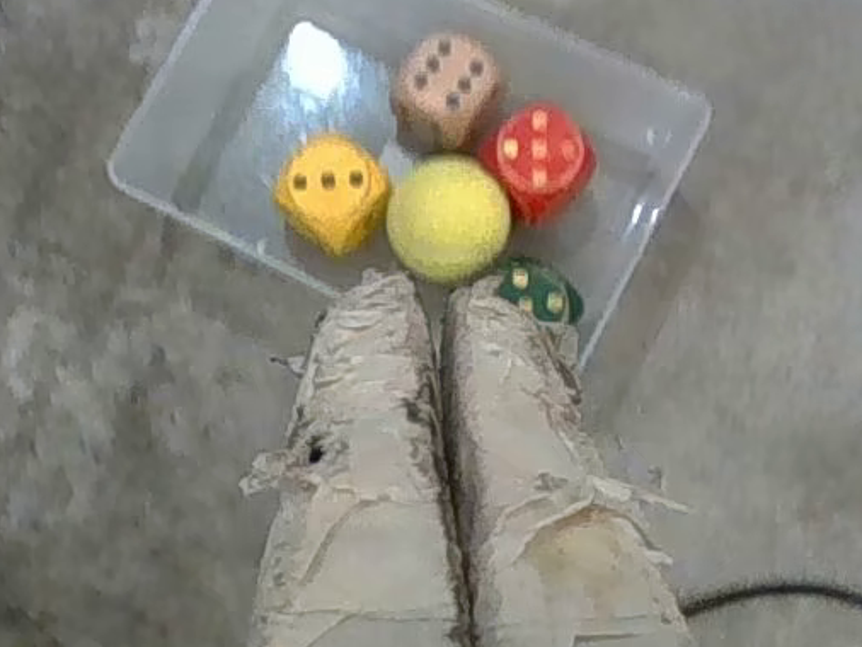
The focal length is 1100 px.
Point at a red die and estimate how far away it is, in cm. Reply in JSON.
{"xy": [542, 160], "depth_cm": 56.8}
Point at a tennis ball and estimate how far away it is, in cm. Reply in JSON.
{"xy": [450, 203], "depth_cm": 56.5}
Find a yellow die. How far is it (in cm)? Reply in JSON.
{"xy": [329, 189], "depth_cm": 57.6}
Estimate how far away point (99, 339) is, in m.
0.631
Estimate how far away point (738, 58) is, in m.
0.621
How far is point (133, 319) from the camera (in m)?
0.631
